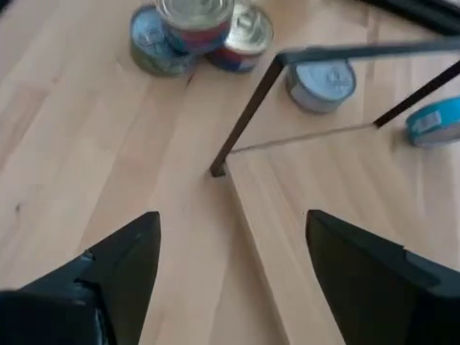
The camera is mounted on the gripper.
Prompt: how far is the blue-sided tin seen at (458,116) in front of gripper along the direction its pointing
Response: Around 27.1 centimeters.

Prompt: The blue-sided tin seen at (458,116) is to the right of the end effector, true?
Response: Yep.

